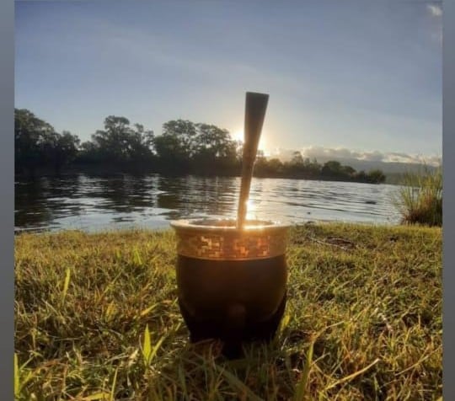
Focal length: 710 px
Input: Grasp planning: width of the dark gourd base at (x=232, y=299)?
Output: 7.9 centimetres
Input: Check the length of the decorative gourd rim at (x=227, y=225).
Output: 9.5 centimetres
Input: Any idea how far the dark gourd base at (x=232, y=299) is from the decorative gourd rim at (x=227, y=225)?
Output: 7.8 centimetres
